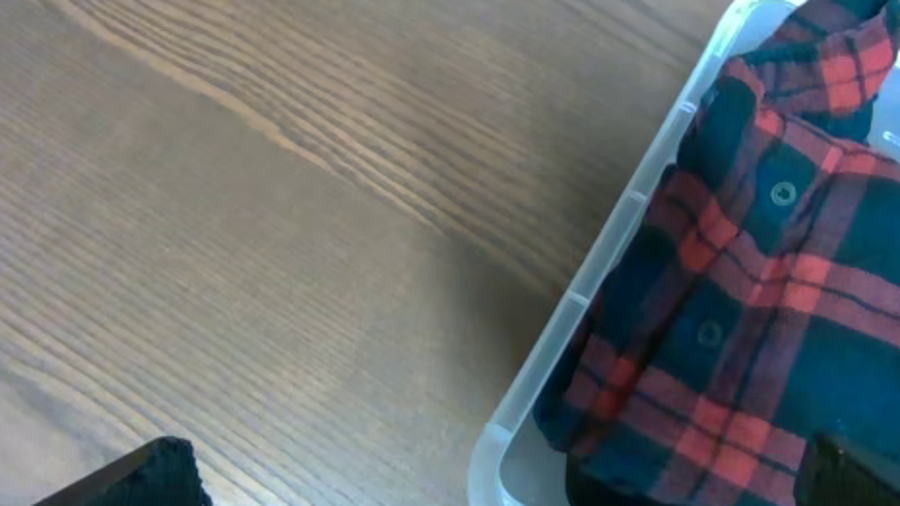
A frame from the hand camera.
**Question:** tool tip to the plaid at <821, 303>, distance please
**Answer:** 213 mm.

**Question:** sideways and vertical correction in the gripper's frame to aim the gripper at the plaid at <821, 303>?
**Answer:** Right 139 mm / down 62 mm.

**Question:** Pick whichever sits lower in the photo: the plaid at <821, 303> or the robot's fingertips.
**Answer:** The robot's fingertips.

